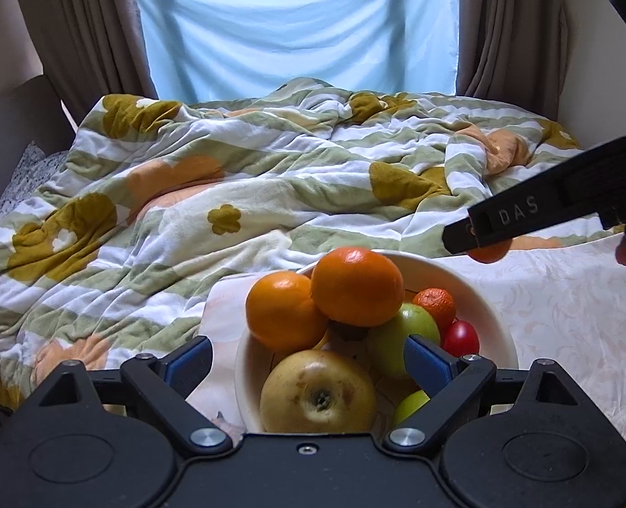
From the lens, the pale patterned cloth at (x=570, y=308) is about 252 millimeters away.
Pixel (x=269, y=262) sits 581 millimeters from the camera.
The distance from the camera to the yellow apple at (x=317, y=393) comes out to 172 millimeters.
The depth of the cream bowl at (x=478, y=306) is 237 millimeters.
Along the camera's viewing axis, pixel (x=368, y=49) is 1187 millimeters out.
